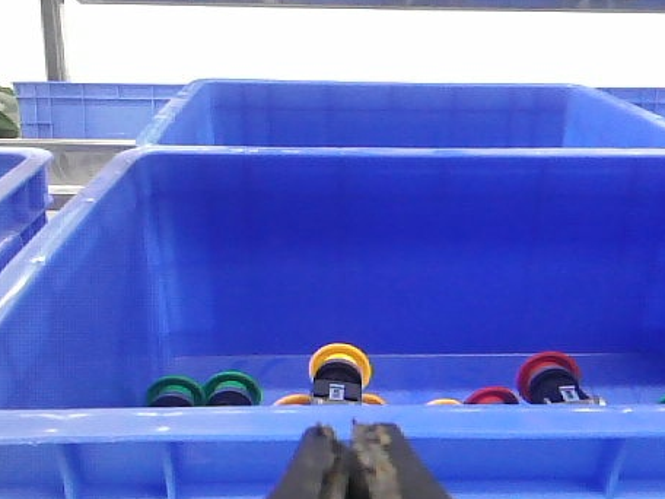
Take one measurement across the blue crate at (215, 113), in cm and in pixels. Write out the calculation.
Actual size: about 43.6 cm
Edge pixels: (161, 112), (663, 119)
Size in pixels = sqrt((663 - 161)^2 + (119 - 112)^2) = 502 px
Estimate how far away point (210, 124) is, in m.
0.76
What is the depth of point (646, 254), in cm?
52.4
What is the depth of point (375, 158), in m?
0.48
